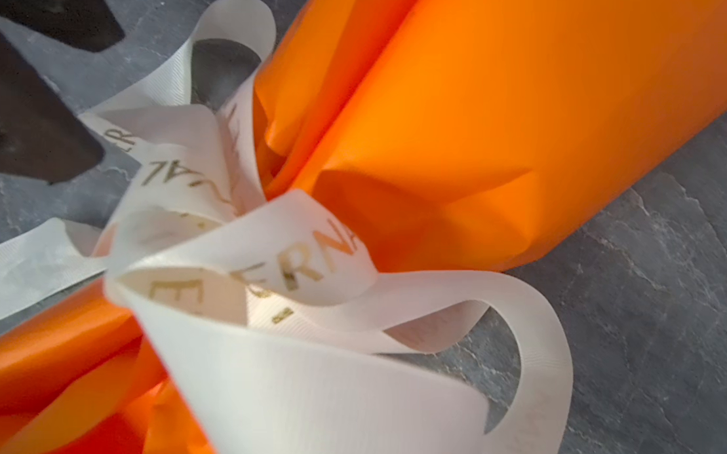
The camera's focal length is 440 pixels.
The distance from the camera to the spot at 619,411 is 17.2 cm.
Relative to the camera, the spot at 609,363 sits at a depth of 17.5 cm.
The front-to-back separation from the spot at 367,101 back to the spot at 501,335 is 6.8 cm.
